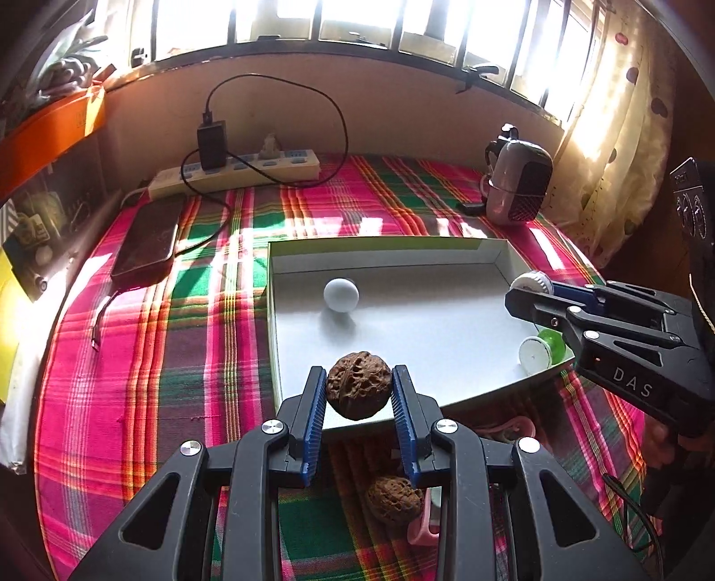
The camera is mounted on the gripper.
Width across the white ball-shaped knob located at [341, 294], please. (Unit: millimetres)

about 26 millimetres

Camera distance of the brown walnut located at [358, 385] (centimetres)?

about 10.8 centimetres

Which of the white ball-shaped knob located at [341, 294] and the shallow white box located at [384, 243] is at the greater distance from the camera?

the shallow white box

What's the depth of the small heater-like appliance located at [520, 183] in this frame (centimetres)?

about 29.5 centimetres

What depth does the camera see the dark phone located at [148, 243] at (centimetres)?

about 22.2 centimetres

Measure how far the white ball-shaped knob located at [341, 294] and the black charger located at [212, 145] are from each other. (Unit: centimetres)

about 30.0 centimetres

